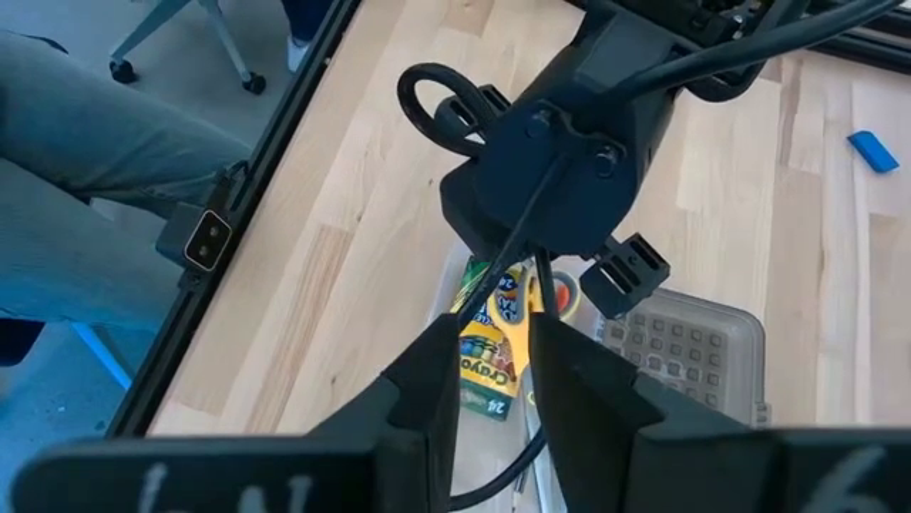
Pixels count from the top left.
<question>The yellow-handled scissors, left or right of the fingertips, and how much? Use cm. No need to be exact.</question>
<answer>right: 3</answer>
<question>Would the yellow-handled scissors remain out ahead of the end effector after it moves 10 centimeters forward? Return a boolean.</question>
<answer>True</answer>
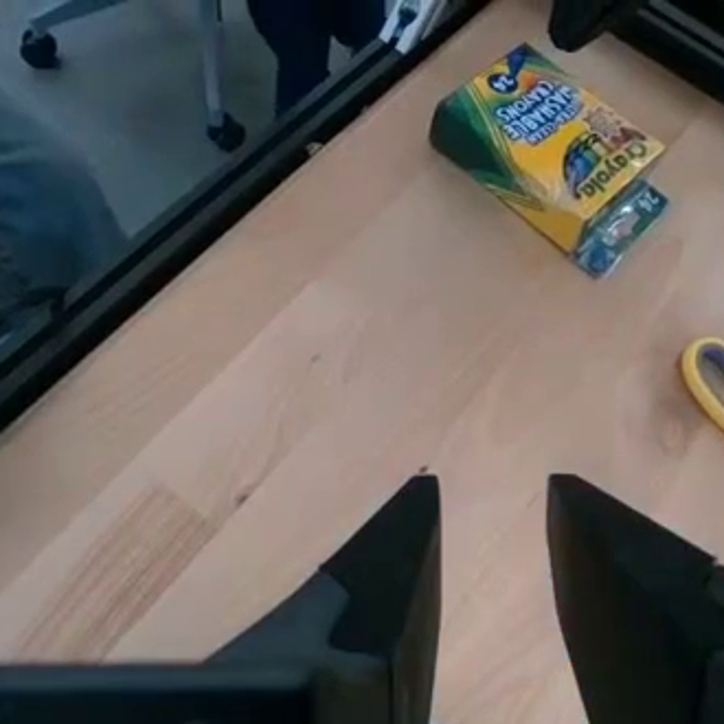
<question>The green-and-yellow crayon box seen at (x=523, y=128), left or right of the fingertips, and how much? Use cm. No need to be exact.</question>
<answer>right: 3</answer>
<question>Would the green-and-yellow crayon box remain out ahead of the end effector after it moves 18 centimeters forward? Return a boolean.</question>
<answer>True</answer>
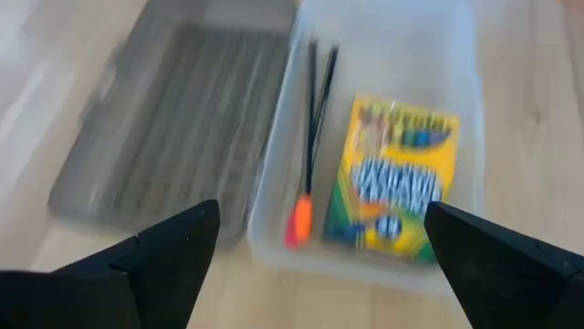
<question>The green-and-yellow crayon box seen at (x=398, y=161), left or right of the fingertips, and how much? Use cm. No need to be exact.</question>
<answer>right: 5</answer>
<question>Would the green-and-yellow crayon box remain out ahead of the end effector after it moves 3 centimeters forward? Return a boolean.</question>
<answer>True</answer>
